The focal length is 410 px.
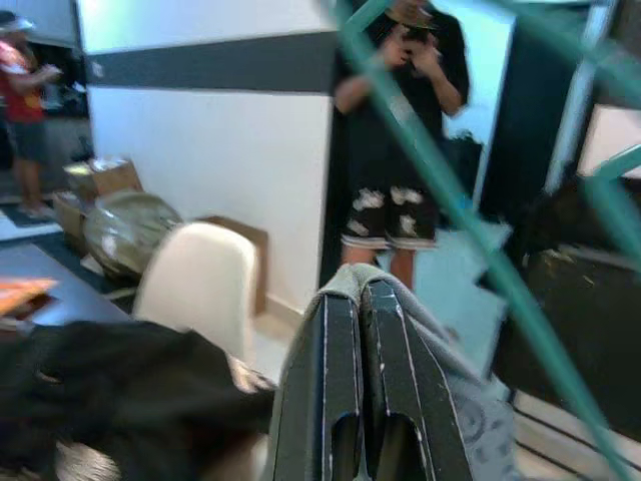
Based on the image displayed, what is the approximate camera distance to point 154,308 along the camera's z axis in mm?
846

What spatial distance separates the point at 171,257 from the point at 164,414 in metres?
0.560

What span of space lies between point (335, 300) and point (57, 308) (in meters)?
0.668

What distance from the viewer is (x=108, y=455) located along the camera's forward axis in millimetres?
305

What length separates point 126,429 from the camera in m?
0.320

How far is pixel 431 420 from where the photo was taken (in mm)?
66

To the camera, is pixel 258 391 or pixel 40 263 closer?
pixel 258 391

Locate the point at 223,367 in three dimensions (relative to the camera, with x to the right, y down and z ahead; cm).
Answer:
(-10.5, 13.4, 42.7)

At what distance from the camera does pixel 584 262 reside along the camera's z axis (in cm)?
101.7

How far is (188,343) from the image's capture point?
1.422ft

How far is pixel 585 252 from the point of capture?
101.1cm

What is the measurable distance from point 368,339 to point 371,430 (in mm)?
17

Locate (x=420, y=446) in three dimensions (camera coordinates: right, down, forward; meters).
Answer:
(0.015, 0.032, 0.063)

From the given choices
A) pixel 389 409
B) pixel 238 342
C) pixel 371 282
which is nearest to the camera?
pixel 389 409

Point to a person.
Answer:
(372, 150)

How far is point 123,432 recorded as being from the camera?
0.318 metres

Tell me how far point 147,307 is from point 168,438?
583 mm
